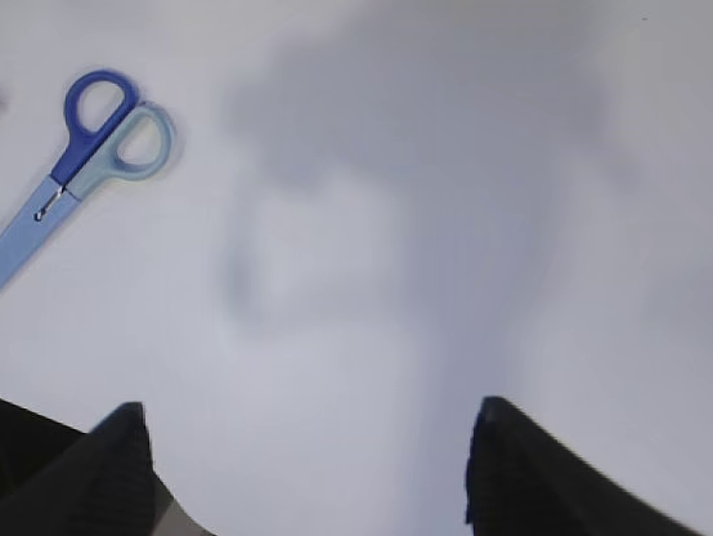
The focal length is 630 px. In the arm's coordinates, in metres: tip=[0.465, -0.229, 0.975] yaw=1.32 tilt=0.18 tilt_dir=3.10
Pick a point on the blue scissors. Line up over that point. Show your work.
Blue scissors: pixel (92, 160)
Where the gripper would land: (313, 243)
Offset right in the picture ≈ -0.101 m
Offset up in the picture ≈ 0.038 m
Picture right, in the arm's axes = (cos(yaw), sin(yaw)) = (cos(1.32), sin(1.32)) = (0.248, 0.969)
Picture up, in the arm's axes = (-sin(yaw), cos(yaw)) = (-0.969, 0.248)
Move = offset right × picture right + offset up × picture up = -0.101 × (0.248, 0.969) + 0.038 × (-0.969, 0.248) = (-0.062, -0.088) m
Goal = tip + move = (0.465, -0.229) + (-0.062, -0.088) = (0.403, -0.317) m
Distance to move = √((-0.062)² + (-0.088)²) = 0.108 m
Lined up to begin with (within 0.02 m)? 0.108 ≥ 0.02, so no
